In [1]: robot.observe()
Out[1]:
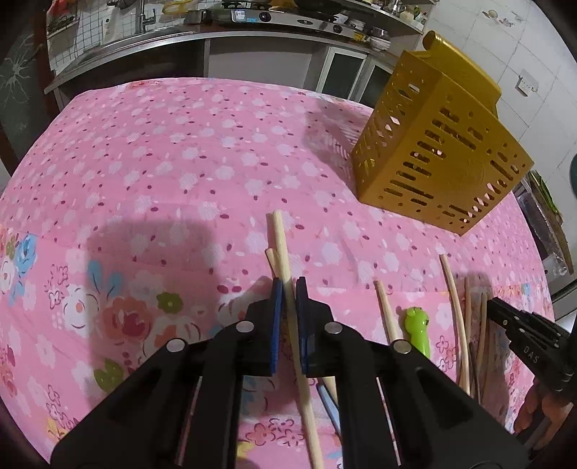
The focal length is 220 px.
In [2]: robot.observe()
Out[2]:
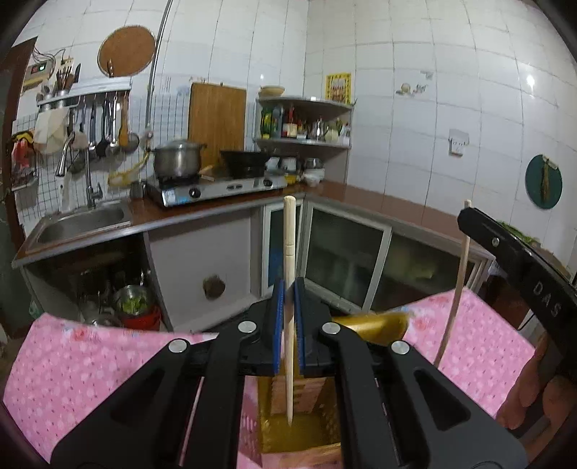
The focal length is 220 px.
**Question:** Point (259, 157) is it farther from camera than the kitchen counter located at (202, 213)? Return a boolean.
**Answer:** True

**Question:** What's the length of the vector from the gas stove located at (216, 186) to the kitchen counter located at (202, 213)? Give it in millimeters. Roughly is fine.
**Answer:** 167

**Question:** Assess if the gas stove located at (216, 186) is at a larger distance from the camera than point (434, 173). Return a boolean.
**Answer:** False

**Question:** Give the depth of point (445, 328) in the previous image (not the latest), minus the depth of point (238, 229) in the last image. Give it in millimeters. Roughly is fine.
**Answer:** -983

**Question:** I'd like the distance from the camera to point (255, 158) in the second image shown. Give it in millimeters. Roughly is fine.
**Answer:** 1198

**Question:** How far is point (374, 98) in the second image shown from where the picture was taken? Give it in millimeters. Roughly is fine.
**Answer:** 1368

